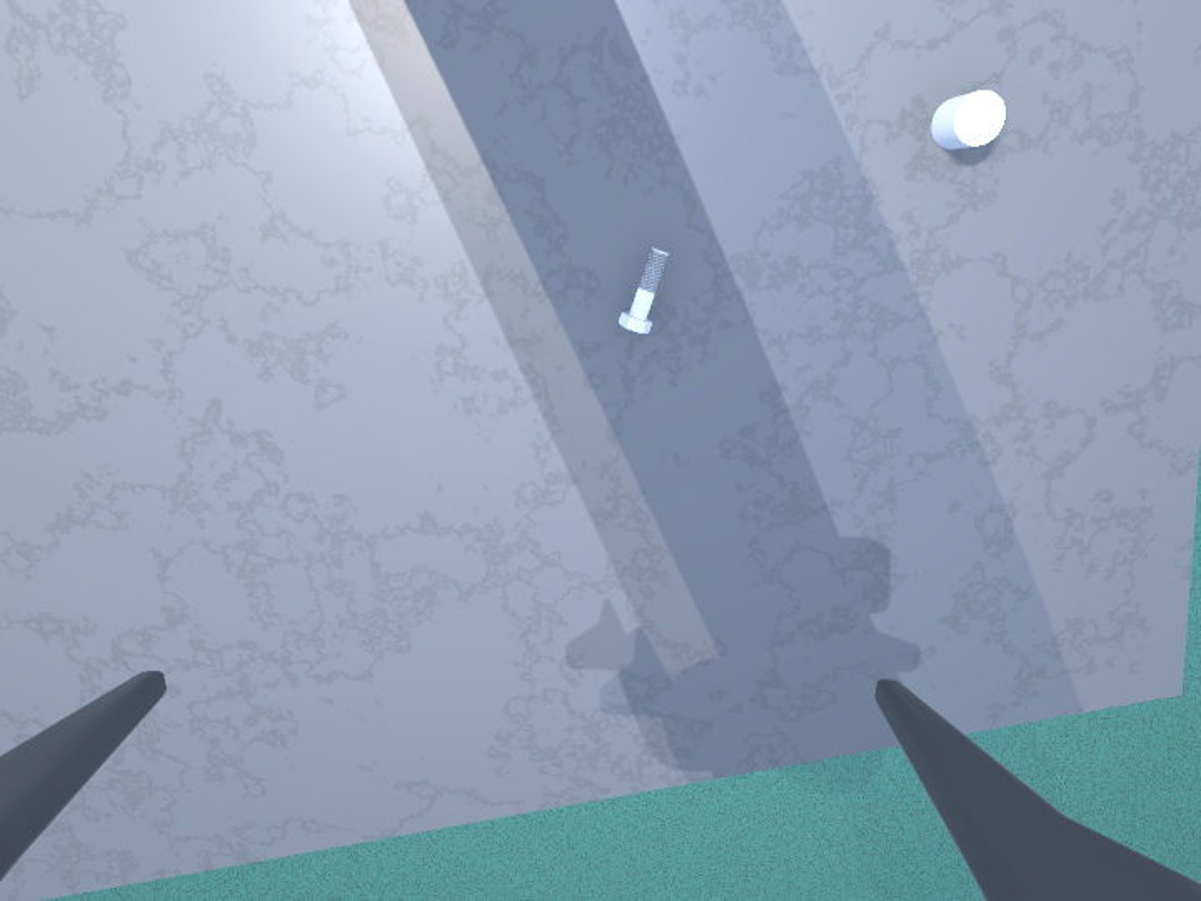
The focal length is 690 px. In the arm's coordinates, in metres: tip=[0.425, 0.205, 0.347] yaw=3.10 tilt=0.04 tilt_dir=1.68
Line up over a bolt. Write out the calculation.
Bolt: at (644, 296)
Spot straight below the gripper: (576, 319)
Offset right in the picture ≈ 0.036 m
Offset up in the picture ≈ 0.015 m
Picture right, in the arm's axes = (cos(yaw), sin(yaw)) = (cos(3.10), sin(3.10)) = (-0.999, 0.042)
Picture up, in the arm's axes = (-sin(yaw), cos(yaw)) = (-0.042, -0.999)
Move = offset right * picture right + offset up * picture up = 0.036 * (-0.999, 0.042) + 0.015 * (-0.042, -0.999) = (-0.037, -0.013) m
Target = tip + move = (0.425, 0.205) + (-0.037, -0.013) = (0.388, 0.192) m
Distance to move = sqrt((-0.037)^2 + (-0.013)^2) = 0.039 m
Lined up already (within 0.02 m)? 0.039 >= 0.02, so no
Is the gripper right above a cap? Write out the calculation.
Cap: at (968, 120)
Spot straight below the gripper: (576, 319)
Offset right in the picture ≈ 0.189 m
Offset up in the picture ≈ 0.101 m
Picture right, in the arm's axes = (cos(yaw), sin(yaw)) = (cos(3.10), sin(3.10)) = (-0.999, 0.042)
Picture up, in the arm's axes = (-sin(yaw), cos(yaw)) = (-0.042, -0.999)
Move = offset right * picture right + offset up * picture up = 0.189 * (-0.999, 0.042) + 0.101 * (-0.042, -0.999) = (-0.193, -0.093) m
Target = tip + move = (0.425, 0.205) + (-0.193, -0.093) = (0.232, 0.112) m
Distance to move = sqrt((-0.193)^2 + (-0.093)^2) = 0.214 m
Lined up (within 0.02 m)? 0.214 >= 0.02, so no
